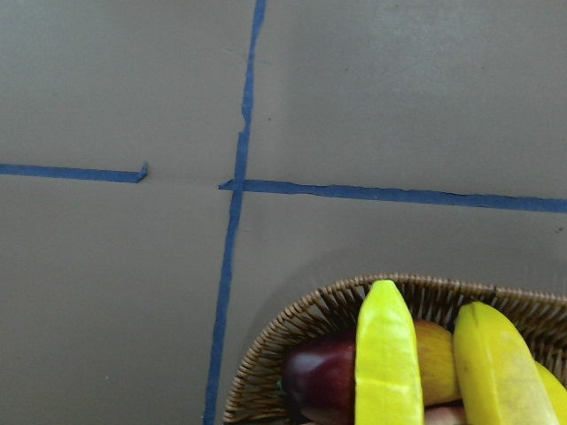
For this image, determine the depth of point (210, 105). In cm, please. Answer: 35.6 cm from the camera.
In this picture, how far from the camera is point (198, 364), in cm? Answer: 33.4 cm.
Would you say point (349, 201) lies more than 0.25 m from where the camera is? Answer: Yep.
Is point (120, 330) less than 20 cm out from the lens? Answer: Nope.
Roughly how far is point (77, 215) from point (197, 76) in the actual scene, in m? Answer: Straight line: 0.166 m.
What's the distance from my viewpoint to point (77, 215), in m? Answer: It's about 0.371 m away.
